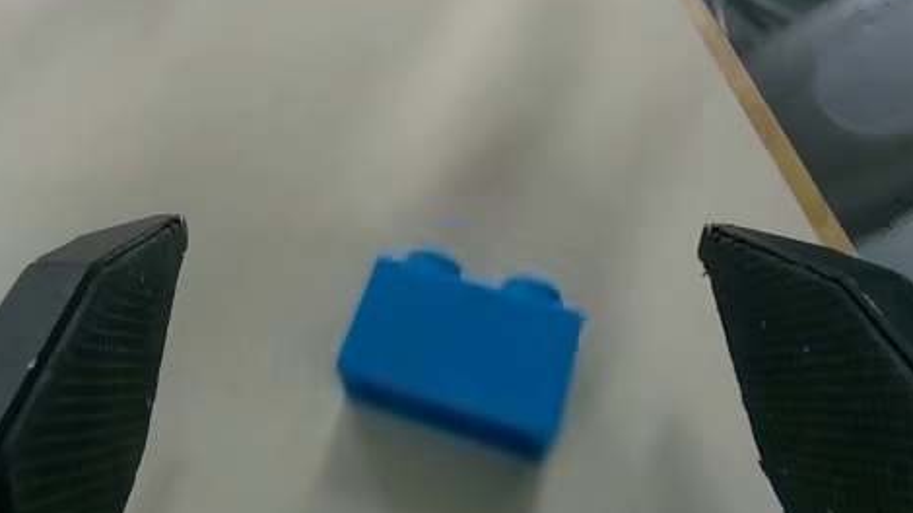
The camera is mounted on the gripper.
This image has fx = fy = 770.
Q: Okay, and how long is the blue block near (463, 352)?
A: 3.3 cm
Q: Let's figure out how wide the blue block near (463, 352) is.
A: 2.2 cm
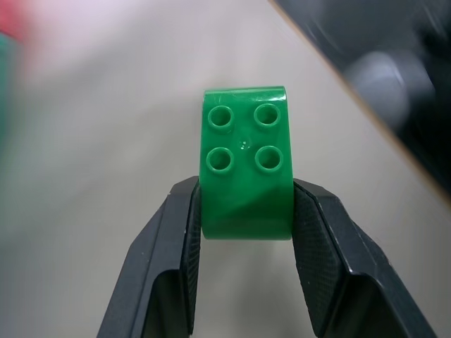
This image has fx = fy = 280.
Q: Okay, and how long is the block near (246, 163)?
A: 5.1 cm
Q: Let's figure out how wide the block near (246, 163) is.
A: 2.9 cm
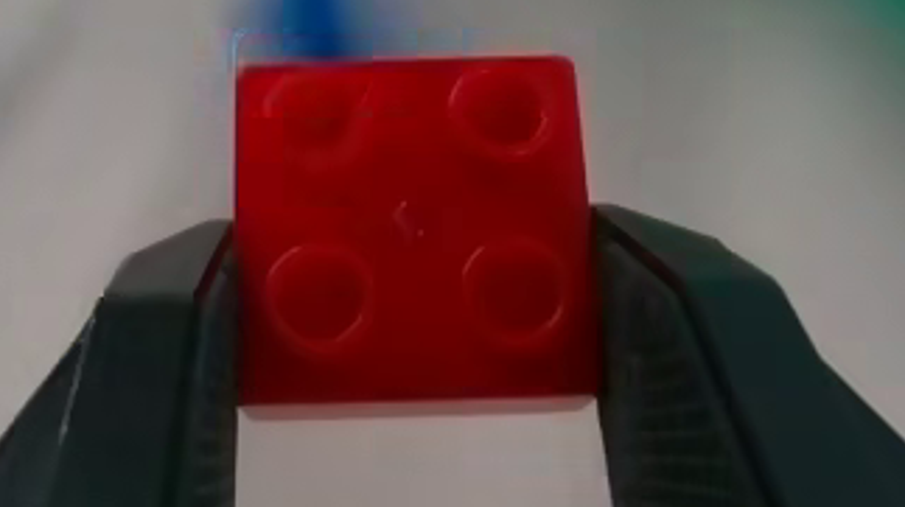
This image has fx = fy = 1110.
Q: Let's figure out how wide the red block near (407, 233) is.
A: 2.9 cm
